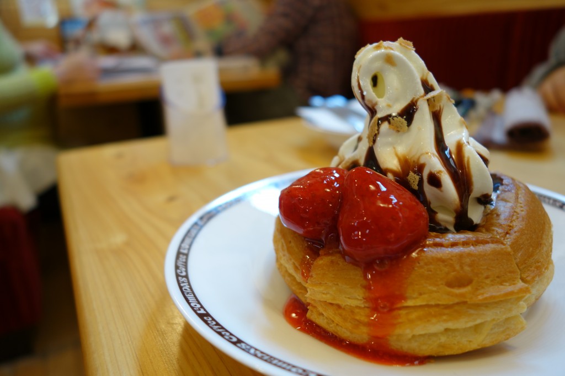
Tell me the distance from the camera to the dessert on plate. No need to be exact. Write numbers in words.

ten inches

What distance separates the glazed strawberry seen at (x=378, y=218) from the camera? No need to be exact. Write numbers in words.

ten inches

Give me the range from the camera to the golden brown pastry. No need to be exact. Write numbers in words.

ten inches

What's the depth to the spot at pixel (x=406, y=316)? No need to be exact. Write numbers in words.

ten inches

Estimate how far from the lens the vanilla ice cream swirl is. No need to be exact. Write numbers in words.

eleven inches

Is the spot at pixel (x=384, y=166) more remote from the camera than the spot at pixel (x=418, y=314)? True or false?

true

